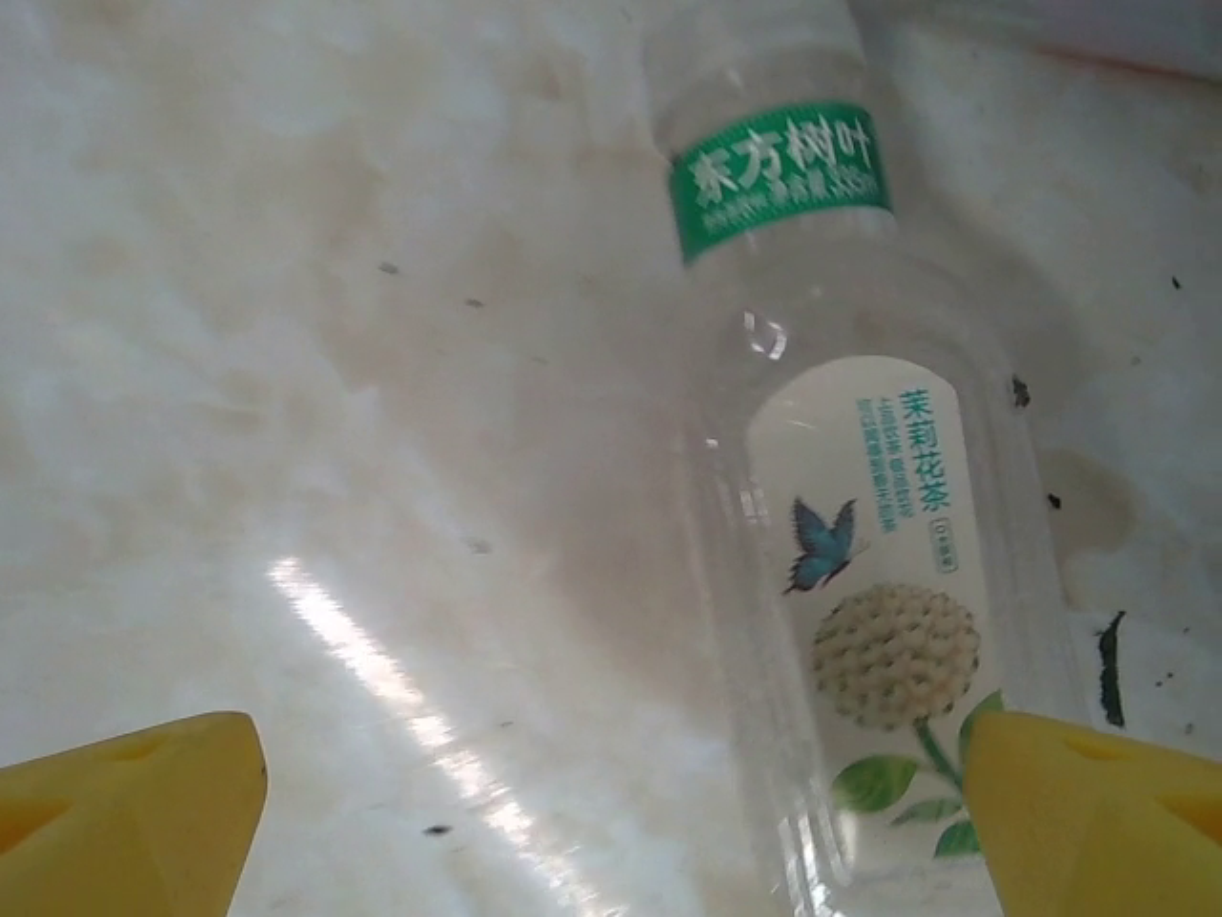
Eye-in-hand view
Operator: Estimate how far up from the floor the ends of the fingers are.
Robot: 0.081 m.
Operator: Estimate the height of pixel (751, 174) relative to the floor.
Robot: 0.045 m.
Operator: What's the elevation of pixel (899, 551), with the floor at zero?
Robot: 0.059 m.
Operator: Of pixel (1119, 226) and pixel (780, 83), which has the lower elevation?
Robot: Pixel (1119, 226).
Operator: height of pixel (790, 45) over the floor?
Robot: 0.043 m.
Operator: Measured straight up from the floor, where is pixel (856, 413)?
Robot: 0.058 m.
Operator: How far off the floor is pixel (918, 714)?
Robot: 0.059 m.
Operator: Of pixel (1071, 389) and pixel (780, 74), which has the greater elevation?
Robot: Pixel (780, 74).
